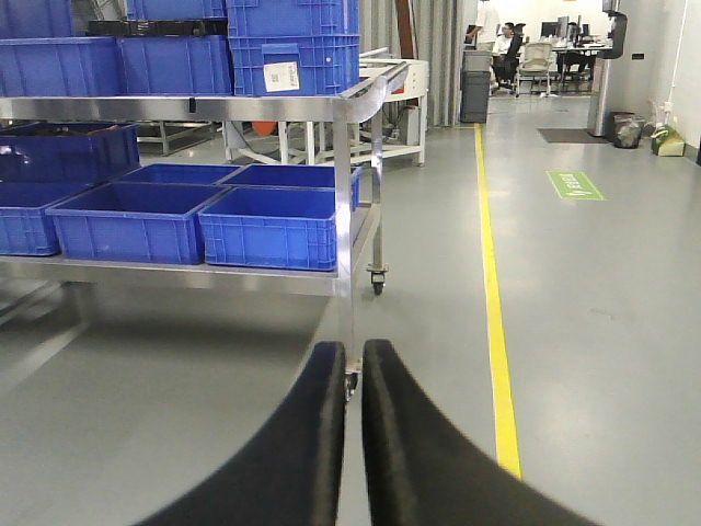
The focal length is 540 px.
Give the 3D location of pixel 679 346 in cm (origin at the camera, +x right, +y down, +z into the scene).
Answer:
(113.2, 33.6, 185.0)

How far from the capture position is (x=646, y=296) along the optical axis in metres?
2.215

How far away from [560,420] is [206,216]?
1156 mm

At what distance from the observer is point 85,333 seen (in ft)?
6.645

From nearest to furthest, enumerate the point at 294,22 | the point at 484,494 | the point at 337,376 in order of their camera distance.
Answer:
the point at 484,494 < the point at 337,376 < the point at 294,22

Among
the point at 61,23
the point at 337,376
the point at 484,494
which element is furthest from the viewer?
the point at 61,23

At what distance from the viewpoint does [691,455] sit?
4.512 ft

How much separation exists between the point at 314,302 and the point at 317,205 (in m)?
0.543

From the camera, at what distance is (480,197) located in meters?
3.562

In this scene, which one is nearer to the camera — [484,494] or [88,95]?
[484,494]

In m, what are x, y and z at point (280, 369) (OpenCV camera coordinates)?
(-0.219, 0.404, 1.792)

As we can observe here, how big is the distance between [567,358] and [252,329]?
1115 mm

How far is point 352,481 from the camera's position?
4.301ft

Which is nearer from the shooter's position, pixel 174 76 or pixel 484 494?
pixel 484 494

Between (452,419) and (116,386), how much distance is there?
1045 millimetres

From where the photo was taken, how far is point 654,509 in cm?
121.8

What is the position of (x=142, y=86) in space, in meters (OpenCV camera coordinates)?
(-0.597, -0.475, 1.592)

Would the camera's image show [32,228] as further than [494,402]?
Yes

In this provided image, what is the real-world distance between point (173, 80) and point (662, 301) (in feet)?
6.490

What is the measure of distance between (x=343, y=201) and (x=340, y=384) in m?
1.333

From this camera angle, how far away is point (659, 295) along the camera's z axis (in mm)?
2224

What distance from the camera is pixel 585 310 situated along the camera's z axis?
2.103 metres

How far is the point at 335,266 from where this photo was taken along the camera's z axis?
159.2 centimetres
